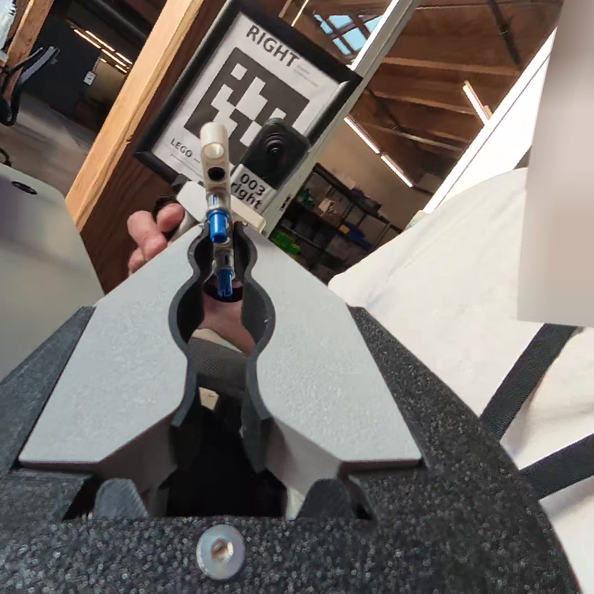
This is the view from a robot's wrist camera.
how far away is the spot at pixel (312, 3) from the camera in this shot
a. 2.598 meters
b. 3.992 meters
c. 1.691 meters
b.
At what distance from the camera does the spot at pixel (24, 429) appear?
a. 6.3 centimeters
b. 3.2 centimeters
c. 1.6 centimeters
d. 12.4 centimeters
a.
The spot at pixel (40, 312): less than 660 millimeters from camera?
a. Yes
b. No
a.
